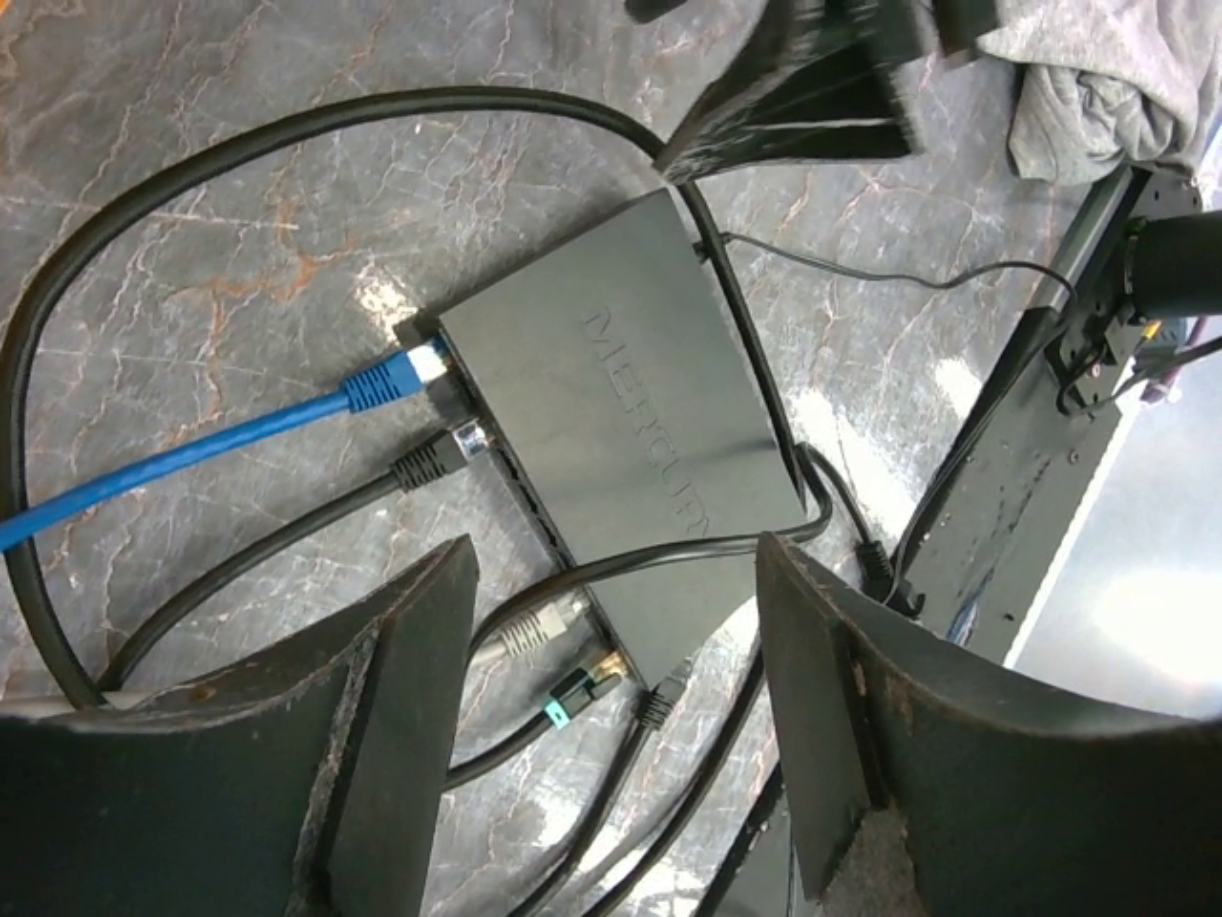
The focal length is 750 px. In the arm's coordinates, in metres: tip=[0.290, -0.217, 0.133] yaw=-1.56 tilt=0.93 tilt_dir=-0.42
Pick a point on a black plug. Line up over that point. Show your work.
Black plug: at (445, 457)
Spot straight below the gripper: (436, 496)
Error right in the image ≈ -0.001 m
Error up in the image ≈ 0.014 m
Image right, in the arm's axes = (cos(yaw), sin(yaw)) = (cos(-1.56), sin(-1.56)) = (0.011, -1.000)
Image up, in the arm's axes = (-sin(yaw), cos(yaw)) = (1.000, 0.011)
Move = error right * image right + error up * image up = -0.001 * (0.011, -1.000) + 0.014 * (1.000, 0.011) = (0.014, 0.001) m
Goal = tip + move = (0.290, -0.217) + (0.014, 0.001) = (0.304, -0.216) m
Distance to move = sqrt(0.014^2 + 0.001^2) = 0.014 m
Lined up before moving (within 0.02 m)? 0.014 < 0.02, so yes
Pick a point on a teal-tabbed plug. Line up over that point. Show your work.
Teal-tabbed plug: at (575, 694)
Spot straight below the gripper: (436, 496)
Error right in the image ≈ 0.048 m
Error up in the image ≈ -0.077 m
Image right, in the arm's axes = (cos(yaw), sin(yaw)) = (cos(-1.56), sin(-1.56)) = (0.011, -1.000)
Image up, in the arm's axes = (-sin(yaw), cos(yaw)) = (1.000, 0.011)
Move = error right * image right + error up * image up = 0.048 * (0.011, -1.000) + (-0.077) * (1.000, 0.011) = (-0.076, -0.049) m
Goal = tip + move = (0.290, -0.217) + (-0.076, -0.049) = (0.214, -0.266) m
Distance to move = sqrt((-0.076)^2 + (-0.049)^2) = 0.090 m
Lined up before moving (within 0.02 m)? 0.090 >= 0.02, so no
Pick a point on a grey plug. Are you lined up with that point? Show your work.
Grey plug: at (535, 627)
Spot straight below the gripper: (436, 496)
Error right in the image ≈ 0.032 m
Error up in the image ≈ -0.048 m
Image right, in the arm's axes = (cos(yaw), sin(yaw)) = (cos(-1.56), sin(-1.56)) = (0.011, -1.000)
Image up, in the arm's axes = (-sin(yaw), cos(yaw)) = (1.000, 0.011)
Move = error right * image right + error up * image up = 0.032 * (0.011, -1.000) + (-0.048) * (1.000, 0.011) = (-0.048, -0.033) m
Goal = tip + move = (0.290, -0.217) + (-0.048, -0.033) = (0.242, -0.250) m
Distance to move = sqrt((-0.048)^2 + (-0.033)^2) = 0.058 m
Lined up (within 0.02 m)? 0.058 >= 0.02, so no
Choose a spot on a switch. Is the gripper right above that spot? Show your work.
Switch: at (629, 411)
Spot straight below the gripper: (436, 496)
Error right in the image ≈ 0.064 m
Error up in the image ≈ 0.028 m
Image right, in the arm's axes = (cos(yaw), sin(yaw)) = (cos(-1.56), sin(-1.56)) = (0.011, -1.000)
Image up, in the arm's axes = (-sin(yaw), cos(yaw)) = (1.000, 0.011)
Move = error right * image right + error up * image up = 0.064 * (0.011, -1.000) + 0.028 * (1.000, 0.011) = (0.029, -0.064) m
Goal = tip + move = (0.290, -0.217) + (0.029, -0.064) = (0.319, -0.281) m
Distance to move = sqrt(0.029^2 + (-0.064)^2) = 0.070 m
Lined up (within 0.02 m)? 0.070 >= 0.02, so no
